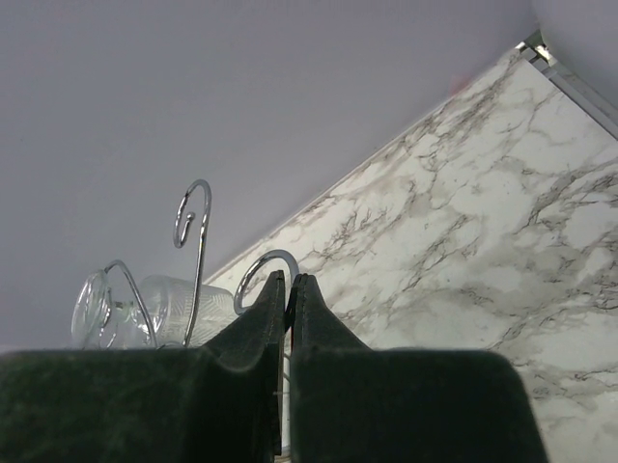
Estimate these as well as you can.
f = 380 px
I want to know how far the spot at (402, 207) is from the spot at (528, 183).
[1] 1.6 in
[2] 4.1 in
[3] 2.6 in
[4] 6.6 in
[4]
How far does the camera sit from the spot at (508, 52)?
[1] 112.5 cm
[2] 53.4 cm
[2]
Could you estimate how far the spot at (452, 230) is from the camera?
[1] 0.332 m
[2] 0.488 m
[2]
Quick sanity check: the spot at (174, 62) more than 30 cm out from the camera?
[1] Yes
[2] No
[1]
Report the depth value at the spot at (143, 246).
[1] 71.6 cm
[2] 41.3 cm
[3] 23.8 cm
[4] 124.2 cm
[1]
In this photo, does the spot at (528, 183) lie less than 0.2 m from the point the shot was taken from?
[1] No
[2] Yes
[1]
